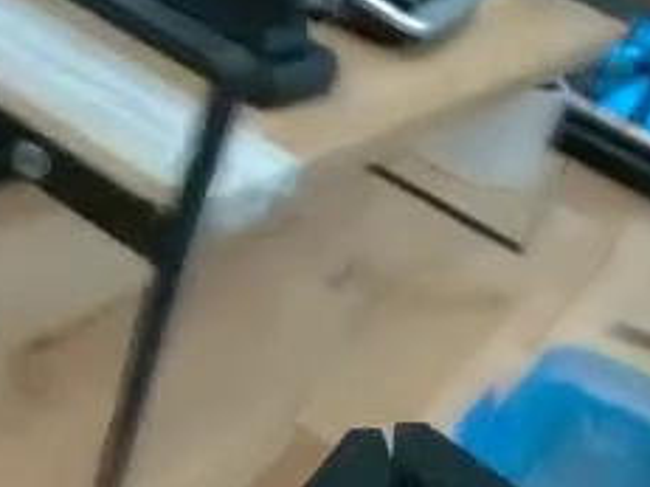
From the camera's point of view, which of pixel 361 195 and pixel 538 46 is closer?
pixel 538 46

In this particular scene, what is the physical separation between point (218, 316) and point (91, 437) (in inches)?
4.06

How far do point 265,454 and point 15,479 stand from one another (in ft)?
0.314

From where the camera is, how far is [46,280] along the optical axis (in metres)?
0.395

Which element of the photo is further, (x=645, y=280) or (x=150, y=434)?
(x=645, y=280)

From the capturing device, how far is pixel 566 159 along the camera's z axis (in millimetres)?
772

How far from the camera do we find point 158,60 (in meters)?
0.234

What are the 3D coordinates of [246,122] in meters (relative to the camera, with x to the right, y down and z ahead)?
(-0.020, -0.029, 0.227)

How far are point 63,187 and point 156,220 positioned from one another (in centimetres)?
2.3

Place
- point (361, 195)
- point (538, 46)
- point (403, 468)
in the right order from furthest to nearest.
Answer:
point (361, 195), point (538, 46), point (403, 468)

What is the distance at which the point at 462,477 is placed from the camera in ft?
0.290

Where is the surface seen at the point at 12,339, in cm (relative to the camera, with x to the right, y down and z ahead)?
(-12.4, 3.8, 35.6)

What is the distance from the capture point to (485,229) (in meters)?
0.592

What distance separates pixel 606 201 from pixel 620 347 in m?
0.223

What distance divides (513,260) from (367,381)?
0.193 meters

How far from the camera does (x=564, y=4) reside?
50.7 centimetres

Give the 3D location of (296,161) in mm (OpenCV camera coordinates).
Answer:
(-7, -19, 219)

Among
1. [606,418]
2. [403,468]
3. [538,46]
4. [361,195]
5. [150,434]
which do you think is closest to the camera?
[403,468]

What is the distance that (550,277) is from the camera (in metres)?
0.568

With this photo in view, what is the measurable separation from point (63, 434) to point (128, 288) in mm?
99

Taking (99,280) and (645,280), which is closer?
(99,280)

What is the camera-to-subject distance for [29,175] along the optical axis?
19.0 centimetres

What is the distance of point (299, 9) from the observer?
0.236 metres
